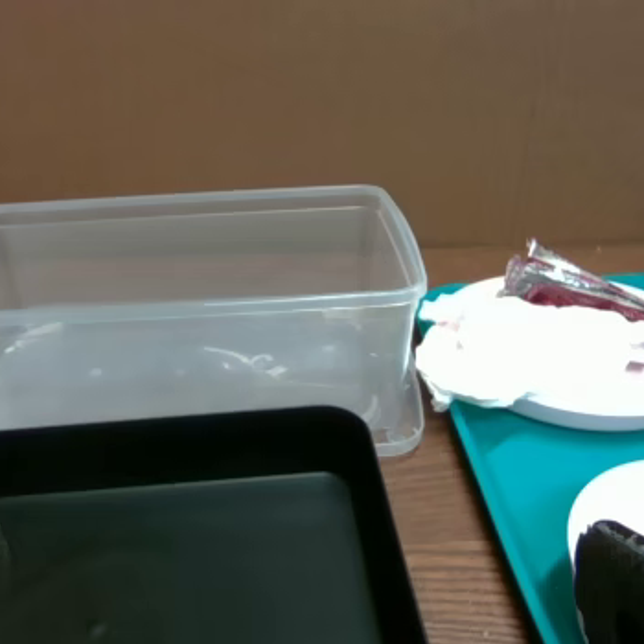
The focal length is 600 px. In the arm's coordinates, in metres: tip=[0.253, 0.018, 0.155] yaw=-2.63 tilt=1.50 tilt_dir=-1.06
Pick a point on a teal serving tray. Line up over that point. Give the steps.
Teal serving tray: pixel (536, 460)
Where the gripper would land: below the picture
Error right in the picture ≈ 0.131 m
Error up in the picture ≈ 0.189 m
Picture right, in the arm's axes = (cos(yaw), sin(yaw)) = (cos(-2.63), sin(-2.63)) = (-0.872, -0.490)
Picture up, in the arm's axes = (-sin(yaw), cos(yaw)) = (0.490, -0.872)
Move = error right * picture right + error up * picture up = 0.131 * (-0.872, -0.490) + 0.189 * (0.490, -0.872) = (-0.022, -0.229) m
Target = tip + move = (0.253, 0.018) + (-0.022, -0.229) = (0.231, -0.211) m
Distance to move = sqrt((-0.022)^2 + (-0.229)^2) = 0.230 m
Lined up before moving (within 0.02 m)? 0.230 >= 0.02, so no
